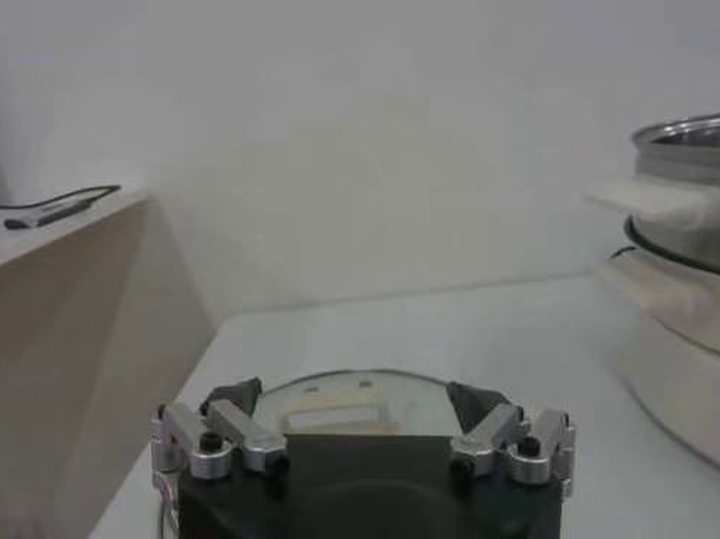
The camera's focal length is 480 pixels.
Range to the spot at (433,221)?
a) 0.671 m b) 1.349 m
a
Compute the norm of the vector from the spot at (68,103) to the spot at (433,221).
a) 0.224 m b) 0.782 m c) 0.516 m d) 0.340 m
c
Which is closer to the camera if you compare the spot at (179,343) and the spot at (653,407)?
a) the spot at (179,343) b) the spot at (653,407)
b
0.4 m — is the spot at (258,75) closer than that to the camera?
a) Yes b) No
b
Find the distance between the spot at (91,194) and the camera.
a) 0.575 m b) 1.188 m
a
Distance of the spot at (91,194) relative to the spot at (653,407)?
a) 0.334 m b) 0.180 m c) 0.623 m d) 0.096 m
c
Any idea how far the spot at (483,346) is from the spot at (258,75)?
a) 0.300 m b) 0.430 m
b
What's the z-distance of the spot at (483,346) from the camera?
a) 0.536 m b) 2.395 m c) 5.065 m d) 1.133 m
a
